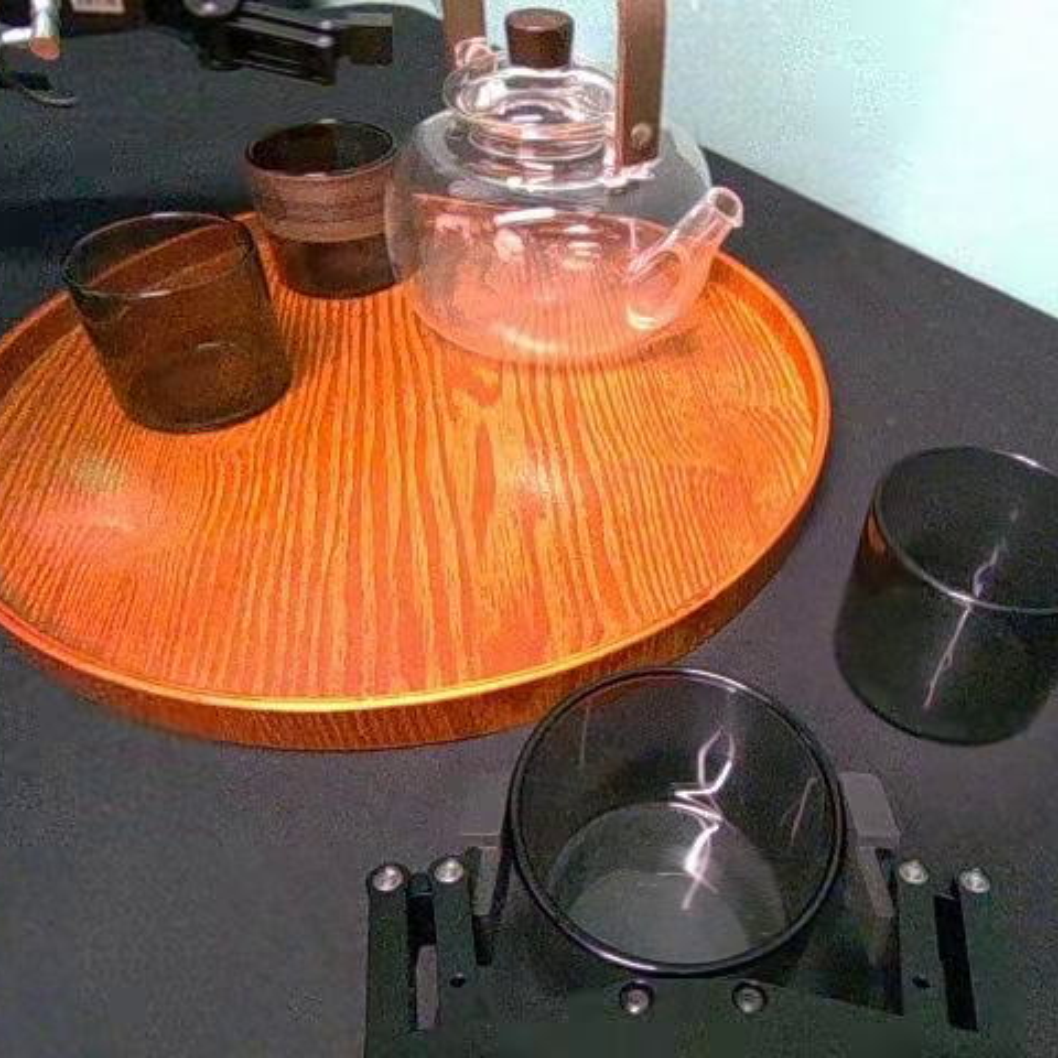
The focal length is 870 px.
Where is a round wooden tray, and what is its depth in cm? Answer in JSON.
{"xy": [450, 534], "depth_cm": 30.0}
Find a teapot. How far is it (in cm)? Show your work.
Pixel: (558, 221)
Opposite edges: (393, 180), (710, 180)
Size in the image = 710 - 393 = 317 px
Real size: about 12.9 cm
Depth = focal length * real size / size in the image = 870 * 12.9 / 317 = 35.4 cm
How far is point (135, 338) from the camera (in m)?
0.30
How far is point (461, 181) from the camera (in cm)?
33.4
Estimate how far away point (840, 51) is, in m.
0.47
